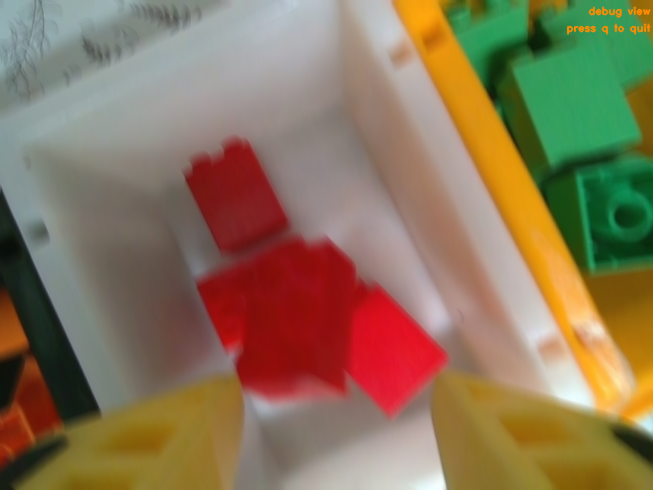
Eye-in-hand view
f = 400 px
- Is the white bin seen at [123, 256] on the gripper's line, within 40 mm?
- no
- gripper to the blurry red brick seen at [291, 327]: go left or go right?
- left
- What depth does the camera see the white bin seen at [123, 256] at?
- 141 mm
